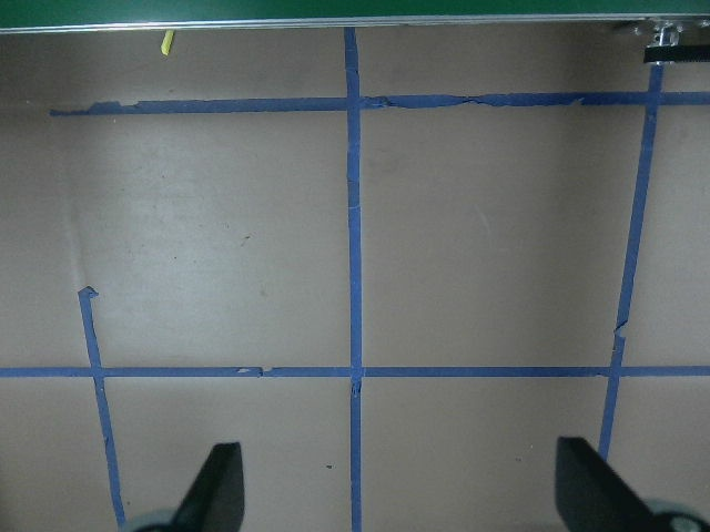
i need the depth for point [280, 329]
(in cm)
47.8 cm or so.
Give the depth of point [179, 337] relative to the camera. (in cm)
The depth is 48.2 cm.
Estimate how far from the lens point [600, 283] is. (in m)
It's roughly 0.461 m from the lens.
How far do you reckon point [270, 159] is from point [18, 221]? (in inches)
That's roughly 9.2 in.
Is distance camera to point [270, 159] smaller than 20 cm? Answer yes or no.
No.
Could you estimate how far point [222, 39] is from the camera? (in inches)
Estimated at 16.1 in.
